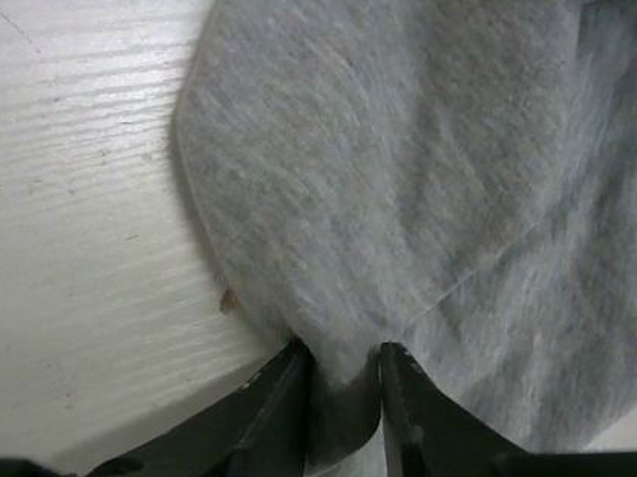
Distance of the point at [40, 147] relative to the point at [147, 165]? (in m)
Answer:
0.02 m.
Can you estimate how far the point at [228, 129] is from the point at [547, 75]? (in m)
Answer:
0.07 m.
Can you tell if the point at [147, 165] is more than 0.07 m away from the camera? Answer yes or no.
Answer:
Yes.
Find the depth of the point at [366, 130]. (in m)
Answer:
0.14 m.
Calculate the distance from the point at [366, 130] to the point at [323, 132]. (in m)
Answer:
0.01 m.
